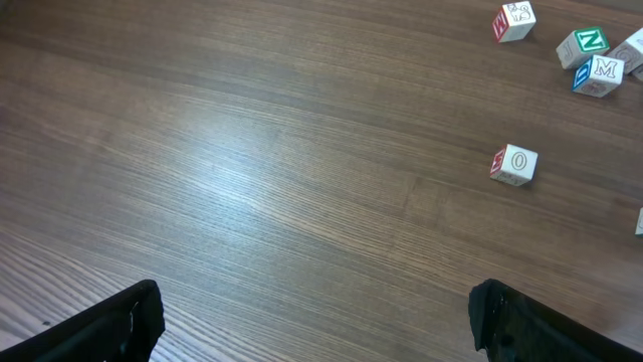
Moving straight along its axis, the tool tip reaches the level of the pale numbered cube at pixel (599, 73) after 29.9 cm.
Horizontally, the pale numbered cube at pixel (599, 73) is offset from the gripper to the right.
